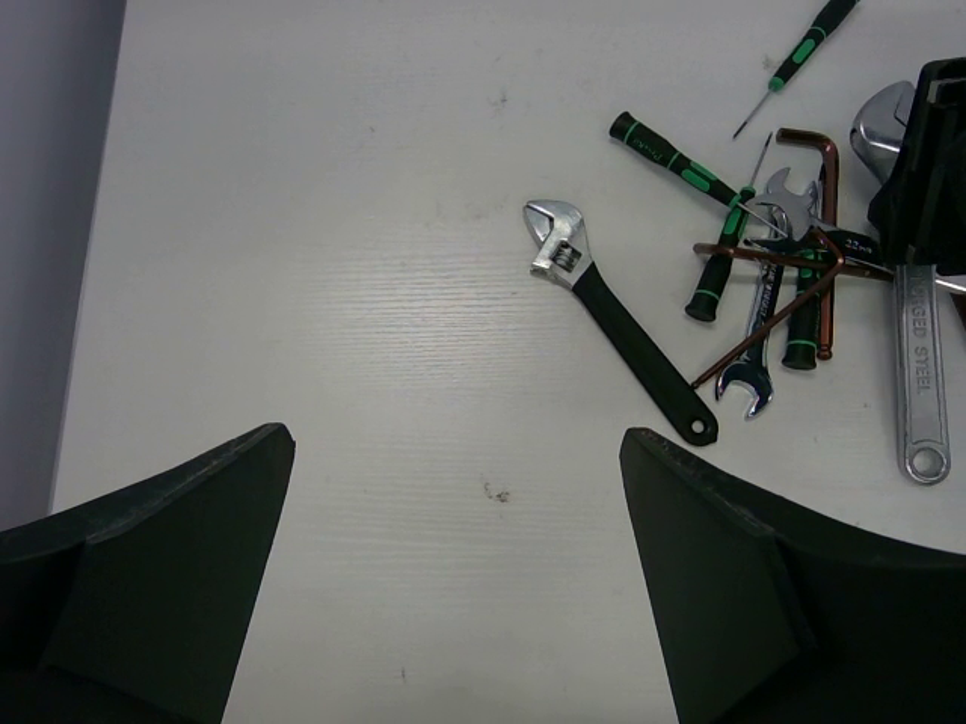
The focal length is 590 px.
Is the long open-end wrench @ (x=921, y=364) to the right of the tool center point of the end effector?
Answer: Yes.
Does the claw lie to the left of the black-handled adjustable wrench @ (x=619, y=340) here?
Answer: Yes.
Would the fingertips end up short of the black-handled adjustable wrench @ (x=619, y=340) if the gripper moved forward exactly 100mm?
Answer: Yes.
